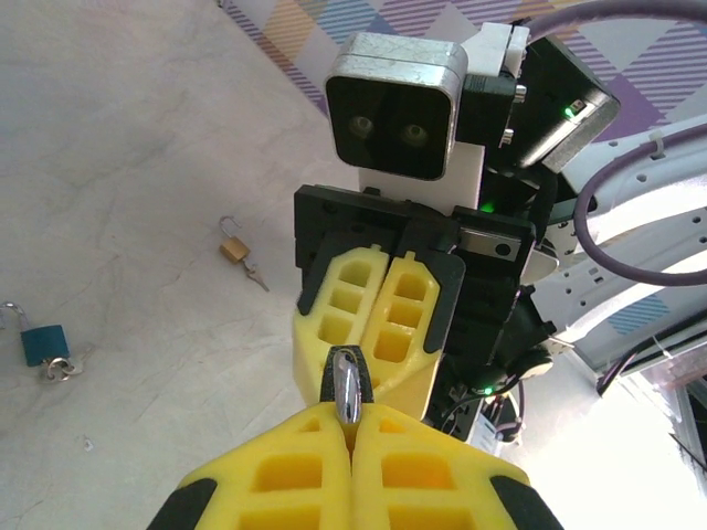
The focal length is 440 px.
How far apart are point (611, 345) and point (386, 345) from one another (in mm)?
772

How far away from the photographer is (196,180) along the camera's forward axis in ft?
1.608

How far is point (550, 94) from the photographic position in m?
0.194

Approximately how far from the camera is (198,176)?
0.496 meters

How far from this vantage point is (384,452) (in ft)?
0.231

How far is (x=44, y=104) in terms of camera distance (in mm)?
429

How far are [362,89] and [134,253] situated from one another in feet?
1.075

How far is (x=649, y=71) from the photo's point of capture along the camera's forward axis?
20.94 inches

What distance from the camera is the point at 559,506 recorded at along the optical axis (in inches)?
20.67

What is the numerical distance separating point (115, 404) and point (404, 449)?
12.10 inches

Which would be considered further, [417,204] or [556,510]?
[556,510]

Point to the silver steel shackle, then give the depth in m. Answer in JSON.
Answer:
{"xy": [346, 387], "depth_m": 0.085}

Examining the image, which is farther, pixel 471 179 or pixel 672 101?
pixel 672 101

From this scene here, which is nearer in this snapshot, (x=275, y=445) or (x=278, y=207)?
(x=275, y=445)

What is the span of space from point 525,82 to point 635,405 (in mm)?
847

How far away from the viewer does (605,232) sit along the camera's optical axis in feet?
0.966

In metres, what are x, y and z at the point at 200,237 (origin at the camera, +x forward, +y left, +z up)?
(0.446, 0.151, 0.029)

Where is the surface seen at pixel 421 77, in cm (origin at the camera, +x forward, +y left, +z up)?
(12.7, -2.2, 5.6)
